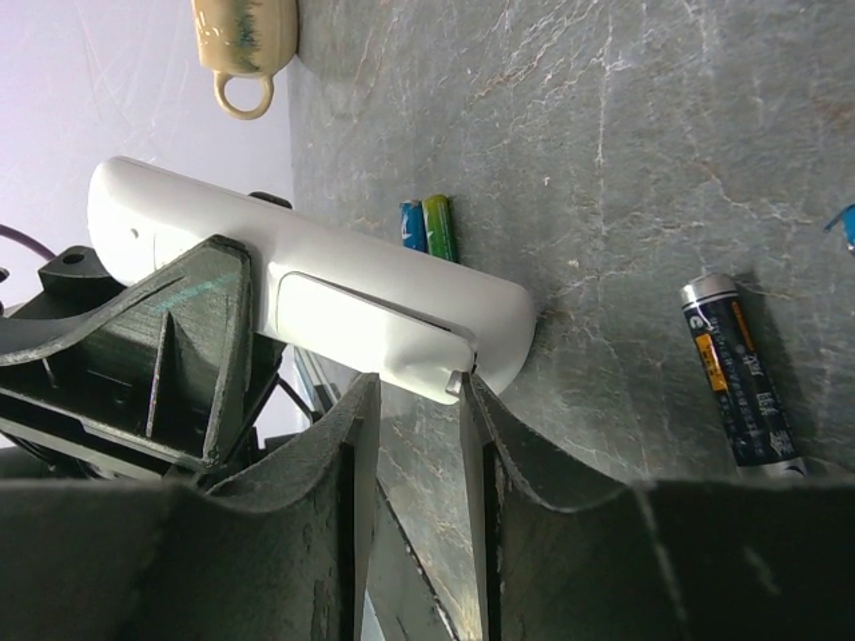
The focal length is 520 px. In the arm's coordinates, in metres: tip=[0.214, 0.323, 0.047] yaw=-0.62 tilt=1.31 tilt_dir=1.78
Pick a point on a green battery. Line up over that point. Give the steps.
Green battery: at (437, 212)
Spot straight below the gripper: (442, 382)
Error right in the image ≈ -0.060 m
Error up in the image ≈ 0.049 m
Image right, in the arm's axes = (cos(yaw), sin(yaw)) = (cos(-0.62), sin(-0.62)) = (0.814, -0.581)
Image up, in the arm's axes = (-sin(yaw), cos(yaw)) = (0.581, 0.814)
Move = error right × image right + error up × image up = -0.060 × (0.814, -0.581) + 0.049 × (0.581, 0.814) = (-0.020, 0.075) m
Target = tip + move = (0.214, 0.323) + (-0.020, 0.075) = (0.194, 0.398) m
Length of the move = √((-0.020)² + 0.075²) = 0.078 m
Lined up before moving (within 0.02 m)? 0.078 ≥ 0.02, so no
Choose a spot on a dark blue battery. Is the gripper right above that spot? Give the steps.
Dark blue battery: at (414, 237)
Spot straight below the gripper: (442, 382)
Error right in the image ≈ -0.088 m
Error up in the image ≈ 0.040 m
Image right, in the arm's axes = (cos(yaw), sin(yaw)) = (cos(-0.62), sin(-0.62)) = (0.814, -0.581)
Image up, in the arm's axes = (-sin(yaw), cos(yaw)) = (0.581, 0.814)
Move = error right × image right + error up × image up = -0.088 × (0.814, -0.581) + 0.040 × (0.581, 0.814) = (-0.048, 0.084) m
Target = tip + move = (0.214, 0.323) + (-0.048, 0.084) = (0.166, 0.407) m
Length of the move = √((-0.048)² + 0.084²) = 0.097 m
Lined up (within 0.02 m)? 0.097 ≥ 0.02, so no
